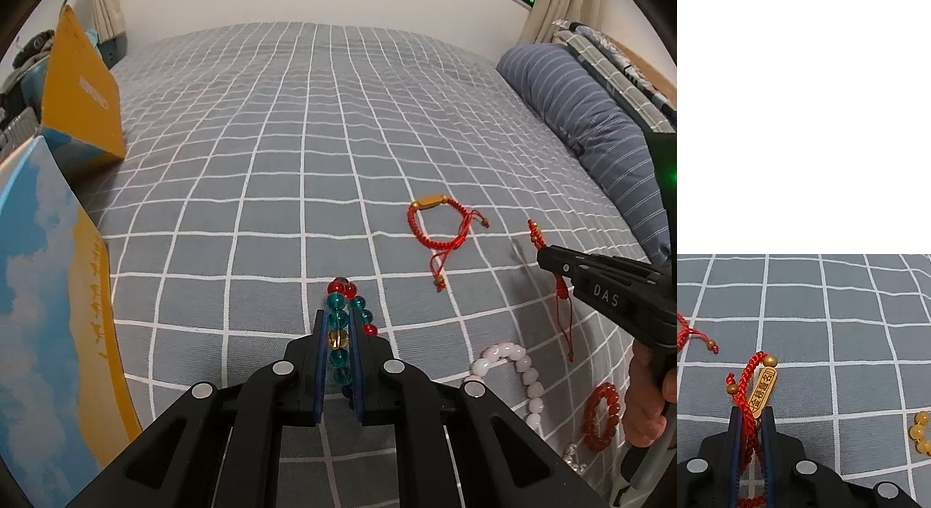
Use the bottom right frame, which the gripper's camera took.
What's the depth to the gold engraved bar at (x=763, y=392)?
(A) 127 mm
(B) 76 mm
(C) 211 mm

(A) 127 mm

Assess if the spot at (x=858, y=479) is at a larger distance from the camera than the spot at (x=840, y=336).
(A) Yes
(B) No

(B) No

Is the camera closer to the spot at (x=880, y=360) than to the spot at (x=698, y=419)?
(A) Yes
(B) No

(B) No

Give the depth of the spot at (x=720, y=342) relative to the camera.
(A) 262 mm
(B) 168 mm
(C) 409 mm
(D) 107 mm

(B) 168 mm

